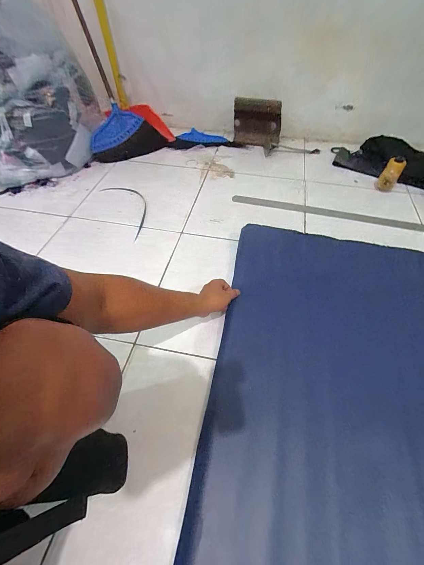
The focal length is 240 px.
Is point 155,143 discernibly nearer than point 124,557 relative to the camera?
No

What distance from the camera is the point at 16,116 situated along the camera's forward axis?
2.819ft

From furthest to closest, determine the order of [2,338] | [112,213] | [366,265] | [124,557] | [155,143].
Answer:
[155,143], [112,213], [366,265], [124,557], [2,338]

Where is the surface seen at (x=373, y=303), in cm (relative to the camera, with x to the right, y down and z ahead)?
(44.9, 6.0, 65.6)

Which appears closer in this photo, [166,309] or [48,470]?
[48,470]

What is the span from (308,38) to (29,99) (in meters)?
1.094

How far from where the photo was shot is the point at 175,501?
0.395 meters

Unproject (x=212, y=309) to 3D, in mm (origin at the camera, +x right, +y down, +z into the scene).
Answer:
(2, 60, 528)

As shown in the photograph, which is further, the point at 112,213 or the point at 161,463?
the point at 112,213

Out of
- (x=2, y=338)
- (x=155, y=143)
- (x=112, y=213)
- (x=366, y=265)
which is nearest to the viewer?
(x=2, y=338)

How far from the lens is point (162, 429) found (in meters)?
0.467

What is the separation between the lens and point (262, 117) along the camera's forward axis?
1.199 m

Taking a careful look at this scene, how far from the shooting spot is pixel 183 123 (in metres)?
1.421

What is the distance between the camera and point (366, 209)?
92.3cm

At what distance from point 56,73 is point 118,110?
255mm

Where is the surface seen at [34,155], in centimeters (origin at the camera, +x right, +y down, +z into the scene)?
(-63.3, -44.8, 92.2)

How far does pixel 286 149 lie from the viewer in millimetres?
1165

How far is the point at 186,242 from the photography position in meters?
0.805

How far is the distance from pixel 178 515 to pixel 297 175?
112.1 cm

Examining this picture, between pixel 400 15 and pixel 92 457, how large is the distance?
167.6cm

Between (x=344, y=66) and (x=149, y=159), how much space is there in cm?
91.9

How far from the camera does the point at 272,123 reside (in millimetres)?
1210

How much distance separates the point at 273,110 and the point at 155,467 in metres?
1.399
